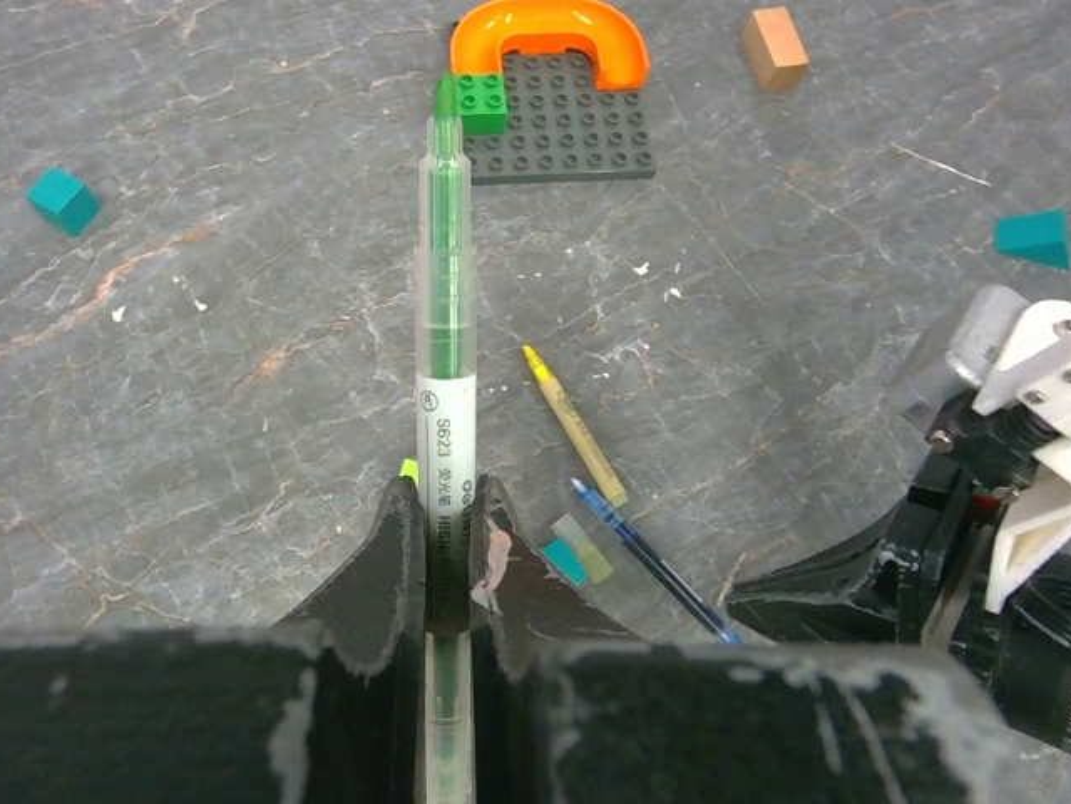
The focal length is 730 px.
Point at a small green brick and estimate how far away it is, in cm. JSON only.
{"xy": [482, 101], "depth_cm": 44.8}
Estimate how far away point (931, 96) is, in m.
0.504
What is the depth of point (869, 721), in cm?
3.2
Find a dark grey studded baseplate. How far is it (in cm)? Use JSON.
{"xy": [576, 138], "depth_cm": 46.6}
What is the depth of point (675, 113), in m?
0.488
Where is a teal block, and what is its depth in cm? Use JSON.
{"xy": [1028, 233], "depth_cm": 45.6}
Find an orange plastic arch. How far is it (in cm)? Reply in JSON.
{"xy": [482, 41], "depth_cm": 46.6}
